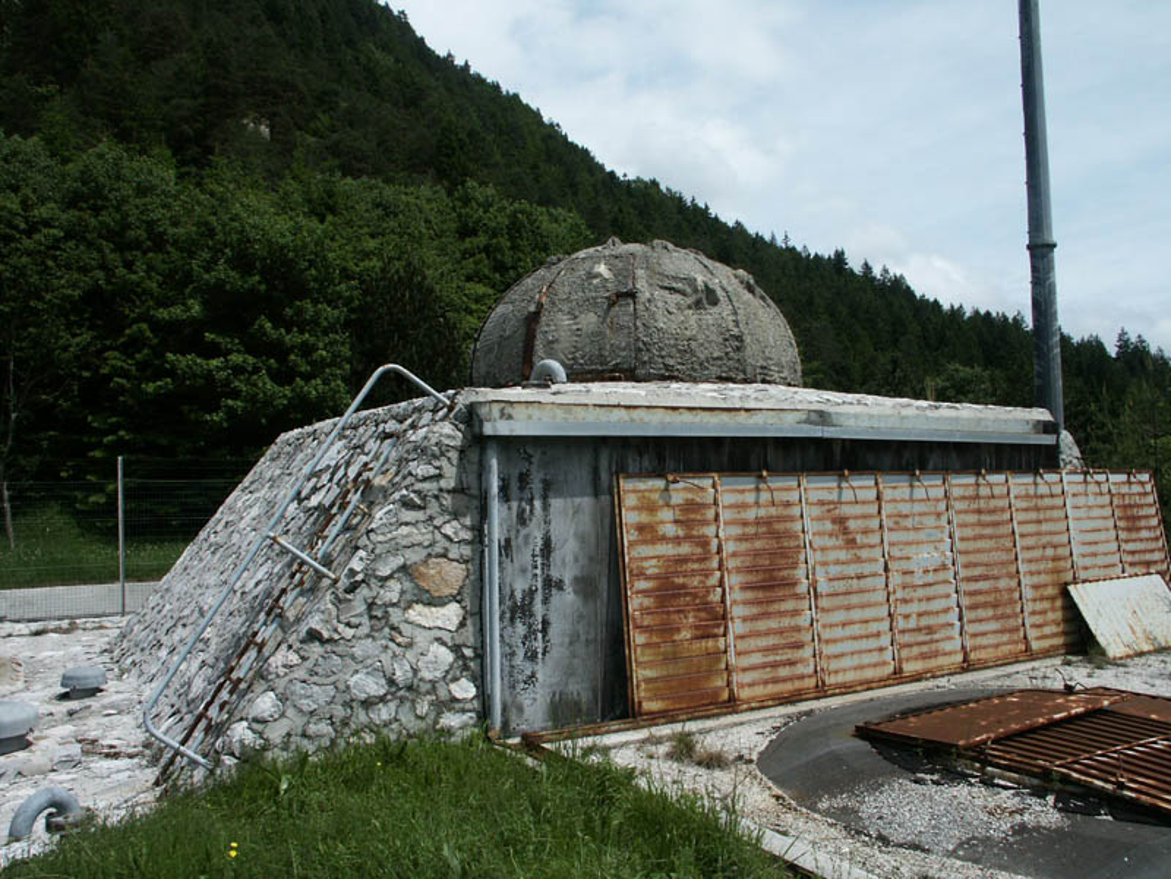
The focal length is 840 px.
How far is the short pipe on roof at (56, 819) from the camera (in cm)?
440.6
